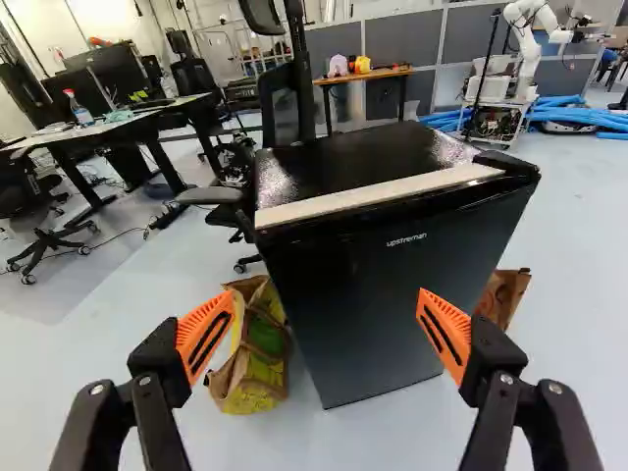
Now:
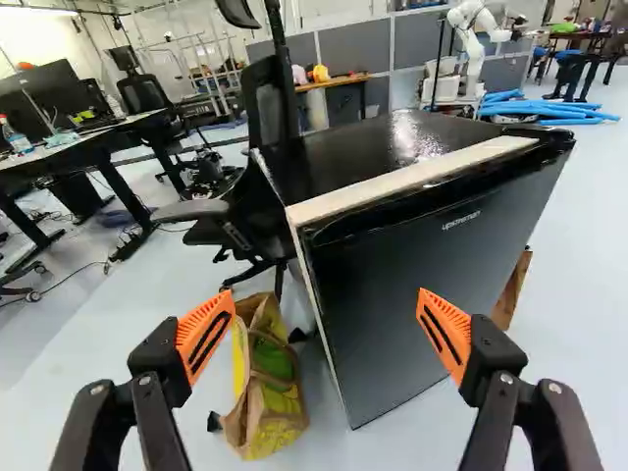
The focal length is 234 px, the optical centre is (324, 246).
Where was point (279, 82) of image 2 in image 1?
[296, 86]
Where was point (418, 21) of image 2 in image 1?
[472, 13]
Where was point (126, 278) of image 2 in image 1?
[161, 245]
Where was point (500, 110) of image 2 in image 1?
[554, 116]
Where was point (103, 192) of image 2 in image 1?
[151, 166]
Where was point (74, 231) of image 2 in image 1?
[124, 197]
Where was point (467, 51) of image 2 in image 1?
[522, 50]
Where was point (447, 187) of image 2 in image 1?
[391, 210]
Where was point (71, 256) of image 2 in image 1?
[118, 219]
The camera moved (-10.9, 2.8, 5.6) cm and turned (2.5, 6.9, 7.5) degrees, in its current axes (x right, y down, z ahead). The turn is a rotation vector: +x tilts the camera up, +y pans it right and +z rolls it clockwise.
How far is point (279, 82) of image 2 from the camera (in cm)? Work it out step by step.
In image 1: (296, 86)
Lens distortion: small
With the camera's turn undone = (296, 86) rotated by (-2.5, -6.9, -7.5) degrees = (248, 103)
Parallax in x = 248 - 279 = -31 px
Pixels from centre = 248 - 324 = -76 px
Depth = (focal length × move right - pixels from centre × move ahead) / parallax = (234 × (-10.9) - (-76) × 5.6) / (-31) = (-2550.6 - (-425.6)) / (-31) = -2125 / (-31) = 68.5 cm
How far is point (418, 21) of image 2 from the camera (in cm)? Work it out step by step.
In image 1: (472, 13)
Lens distortion: too large to triangulate
Depth ≈ 239.7 cm
